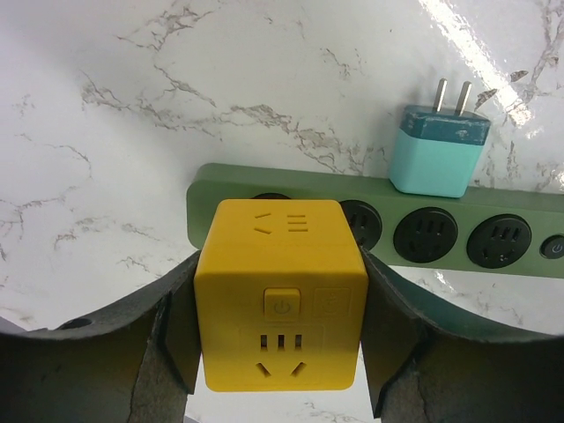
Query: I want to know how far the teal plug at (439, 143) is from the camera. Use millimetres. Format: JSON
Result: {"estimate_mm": 178}
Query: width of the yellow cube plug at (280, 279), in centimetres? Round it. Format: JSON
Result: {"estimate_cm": 6}
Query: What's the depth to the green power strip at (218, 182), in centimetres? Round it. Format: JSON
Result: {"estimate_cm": 19}
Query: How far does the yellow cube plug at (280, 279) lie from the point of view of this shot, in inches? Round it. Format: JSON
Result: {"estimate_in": 4}
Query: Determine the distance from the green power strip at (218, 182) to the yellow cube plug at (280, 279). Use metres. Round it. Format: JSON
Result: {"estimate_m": 0.09}
